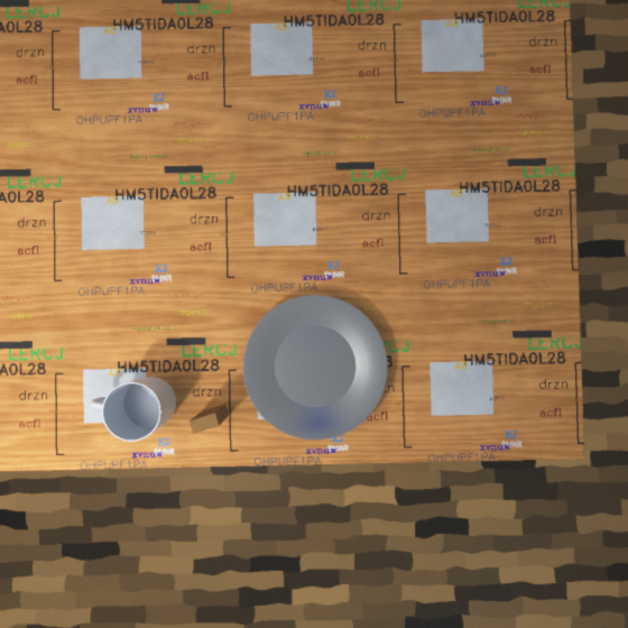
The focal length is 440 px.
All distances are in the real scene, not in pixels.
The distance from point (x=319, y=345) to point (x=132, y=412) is 34 cm.
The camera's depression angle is 89°.
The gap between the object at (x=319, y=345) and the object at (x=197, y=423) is 5 cm.
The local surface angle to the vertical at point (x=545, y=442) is 90°.
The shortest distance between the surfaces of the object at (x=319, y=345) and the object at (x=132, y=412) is 12 cm.
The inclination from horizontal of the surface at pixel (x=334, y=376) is 0°.
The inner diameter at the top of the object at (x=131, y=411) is 9 cm.
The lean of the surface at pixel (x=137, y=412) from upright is 90°.
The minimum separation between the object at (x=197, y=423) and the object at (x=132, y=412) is 4 cm.
